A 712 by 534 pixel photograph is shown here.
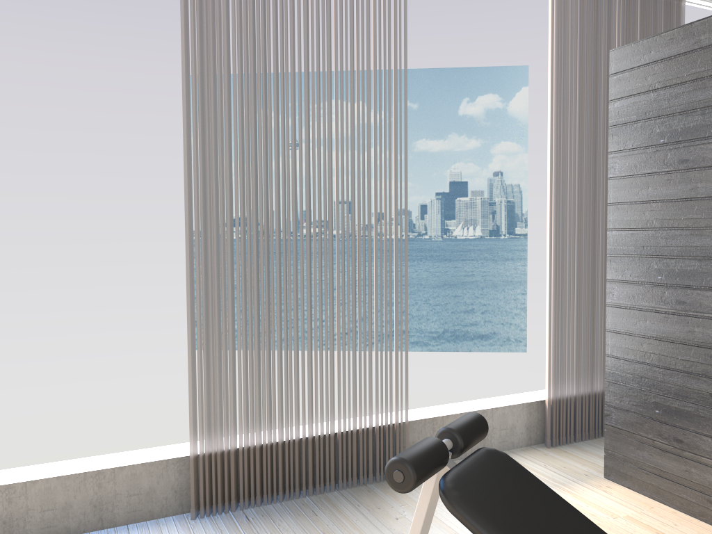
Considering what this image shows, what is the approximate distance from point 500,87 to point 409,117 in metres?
4.83

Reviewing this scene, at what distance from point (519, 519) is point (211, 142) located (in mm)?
1971

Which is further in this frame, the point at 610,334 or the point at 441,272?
the point at 441,272

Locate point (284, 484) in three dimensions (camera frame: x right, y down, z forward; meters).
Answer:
(-0.34, 1.05, 2.97)

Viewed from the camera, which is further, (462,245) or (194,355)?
(462,245)

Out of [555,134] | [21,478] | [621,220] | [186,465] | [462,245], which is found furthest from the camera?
[462,245]

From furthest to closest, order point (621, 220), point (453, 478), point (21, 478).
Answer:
1. point (621, 220)
2. point (21, 478)
3. point (453, 478)

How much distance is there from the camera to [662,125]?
2.77 meters

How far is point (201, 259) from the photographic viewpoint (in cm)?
268

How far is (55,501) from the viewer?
2.54 metres

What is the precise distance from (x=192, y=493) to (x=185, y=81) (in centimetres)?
178

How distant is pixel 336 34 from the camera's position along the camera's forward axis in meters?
2.90

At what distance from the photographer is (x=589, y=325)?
3.70m

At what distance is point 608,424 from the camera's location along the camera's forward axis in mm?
3107

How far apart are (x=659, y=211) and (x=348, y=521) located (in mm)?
1968

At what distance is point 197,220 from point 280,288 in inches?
19.3

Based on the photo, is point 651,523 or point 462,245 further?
point 462,245

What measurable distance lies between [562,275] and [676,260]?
2.85 ft

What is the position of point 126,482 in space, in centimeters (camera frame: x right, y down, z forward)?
(-99, 93, 266)

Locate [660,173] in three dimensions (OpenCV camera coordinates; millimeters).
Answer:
(1382, -425, 2801)

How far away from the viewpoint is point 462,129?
31707mm

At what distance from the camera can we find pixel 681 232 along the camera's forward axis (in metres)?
2.71

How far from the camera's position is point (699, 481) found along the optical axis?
8.74 ft
